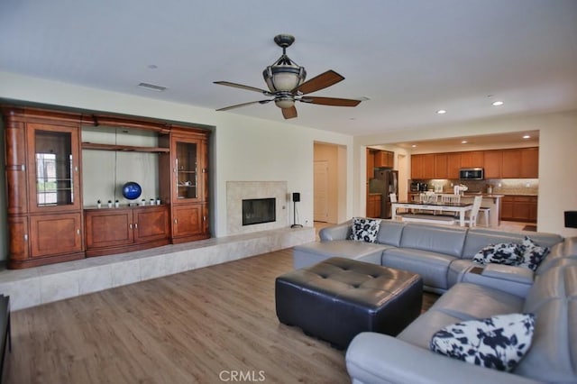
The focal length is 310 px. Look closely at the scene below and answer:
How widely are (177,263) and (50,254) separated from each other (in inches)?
62.1

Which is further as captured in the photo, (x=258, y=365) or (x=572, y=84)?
(x=572, y=84)

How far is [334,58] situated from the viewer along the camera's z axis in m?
3.22

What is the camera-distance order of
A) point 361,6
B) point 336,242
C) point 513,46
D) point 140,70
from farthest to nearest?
1. point 336,242
2. point 140,70
3. point 513,46
4. point 361,6

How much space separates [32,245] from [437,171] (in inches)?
440

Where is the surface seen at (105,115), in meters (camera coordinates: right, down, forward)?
(-2.61, -1.09, 4.40)

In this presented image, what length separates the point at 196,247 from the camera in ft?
16.4

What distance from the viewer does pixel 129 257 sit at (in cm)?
443

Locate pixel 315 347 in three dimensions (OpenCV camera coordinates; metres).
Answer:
(0.23, 1.34, 2.65)

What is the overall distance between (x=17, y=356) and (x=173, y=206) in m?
2.86

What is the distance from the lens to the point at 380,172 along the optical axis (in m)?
10.2

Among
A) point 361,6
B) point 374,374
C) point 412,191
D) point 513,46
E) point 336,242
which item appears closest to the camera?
point 374,374

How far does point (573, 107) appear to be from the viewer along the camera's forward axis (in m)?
5.34

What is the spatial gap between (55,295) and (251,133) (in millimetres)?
4045

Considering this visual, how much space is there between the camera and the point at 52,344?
271 cm

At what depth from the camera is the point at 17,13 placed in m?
2.37

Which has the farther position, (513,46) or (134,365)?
(513,46)

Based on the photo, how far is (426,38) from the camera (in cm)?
276

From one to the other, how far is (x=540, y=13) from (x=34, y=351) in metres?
4.89

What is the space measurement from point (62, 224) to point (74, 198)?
366mm

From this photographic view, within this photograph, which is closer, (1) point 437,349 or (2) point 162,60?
(1) point 437,349

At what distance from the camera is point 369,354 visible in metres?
1.46

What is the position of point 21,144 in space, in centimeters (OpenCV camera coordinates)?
(-324, -57, 373)
